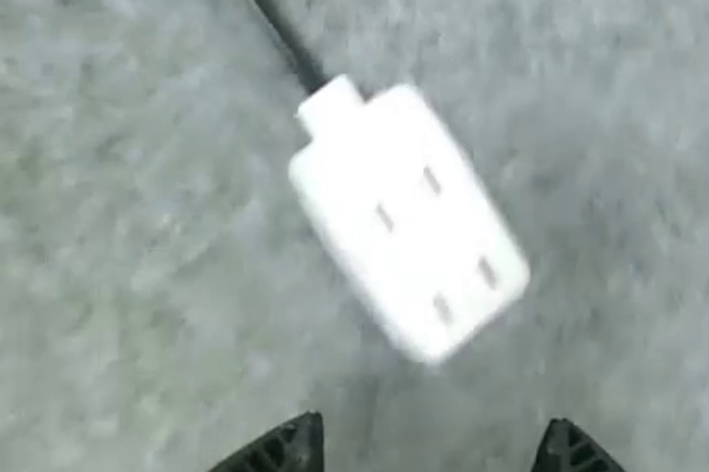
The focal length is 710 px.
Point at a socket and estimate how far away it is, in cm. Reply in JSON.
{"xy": [408, 237], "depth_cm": 14.5}
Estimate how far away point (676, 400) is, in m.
0.195
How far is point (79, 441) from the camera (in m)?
0.141
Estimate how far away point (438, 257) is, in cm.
14.8
